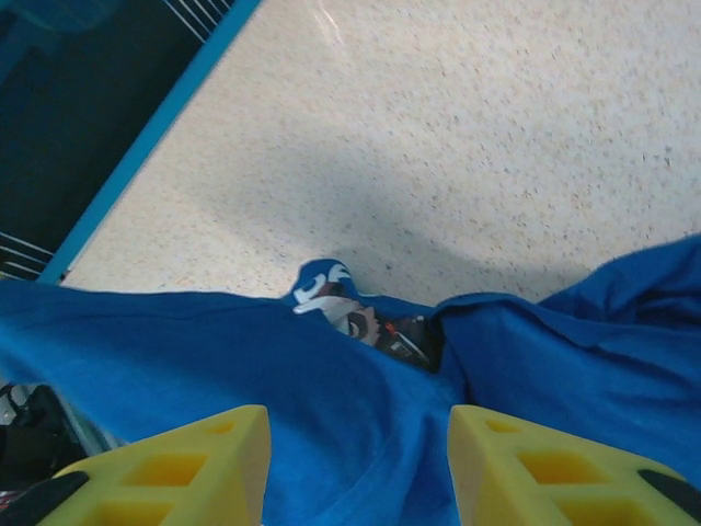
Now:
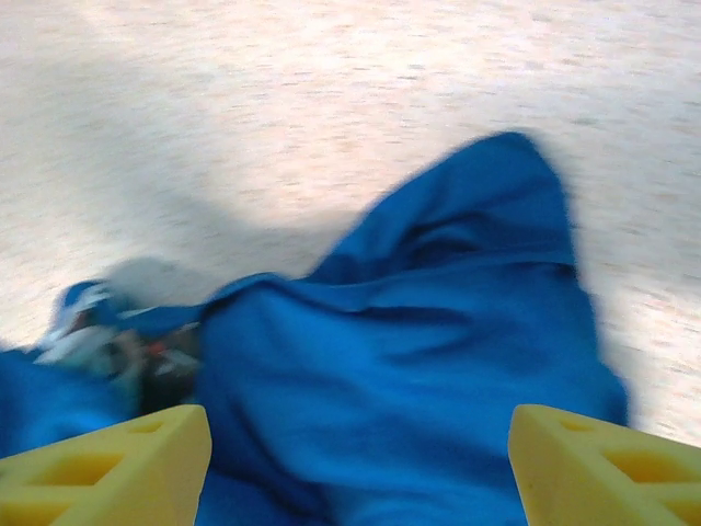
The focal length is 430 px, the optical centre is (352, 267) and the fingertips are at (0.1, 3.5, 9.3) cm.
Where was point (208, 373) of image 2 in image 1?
[451, 360]
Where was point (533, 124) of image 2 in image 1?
out of view
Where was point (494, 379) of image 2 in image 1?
out of view
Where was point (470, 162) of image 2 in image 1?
out of view
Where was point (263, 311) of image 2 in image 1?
[501, 324]
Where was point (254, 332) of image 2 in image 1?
[491, 339]
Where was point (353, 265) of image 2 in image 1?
[588, 307]
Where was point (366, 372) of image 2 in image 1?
[585, 401]
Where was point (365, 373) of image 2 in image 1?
[584, 401]
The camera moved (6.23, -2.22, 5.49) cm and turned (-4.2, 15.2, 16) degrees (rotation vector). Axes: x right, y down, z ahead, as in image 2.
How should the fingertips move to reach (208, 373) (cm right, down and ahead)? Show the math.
Same point in image 1: (451, 360)
Lens distortion: small
With the camera's turn undone = (451, 360) rotated by (4.2, -15.2, -16) degrees = (353, 311)
Parallax in x = 353 − 208 = 145 px
Pixels from centre = 353 − 352 = 1 px
Depth = (focal length × move right − pixels from centre × move ahead) ÷ parallax = (430 × 6.23 − 1 × 5.49) ÷ 145 = (2678.9 − 5.49) ÷ 145 = 2673.41 ÷ 145 = 18.4 cm
Right of the camera = (x − centre x) × depth ÷ focal length = (208 − 352) × 18.4 ÷ 430 = -6.2 cm
Down from the camera = (y − centre y) × depth ÷ focal length = (373 − 267) × 18.4 ÷ 430 = 4.5 cm
From the fingertips = (right, down, depth) − fingertips = (-6.2, 4.5, 18.4) − (0.1, 3.5, 9.3) = (-6.3, 1.0, 9.1) cm
If I closed now, would that point be between the fingertips? no
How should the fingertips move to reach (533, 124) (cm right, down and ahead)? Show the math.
Same point in image 1: out of view, so can't triangulate
Depth ≈ 24.4 cm
Right of the camera ≈ 10.4 cm
Down from the camera ≈ -8.2 cm
From the fingertips = (right, down, depth) − fingertips = (10.4, -8.2, 24.4) − (0.1, 3.5, 9.3) = (10.3, -11.7, 15.1) cm
If I closed now, would that point be between the fingertips? no
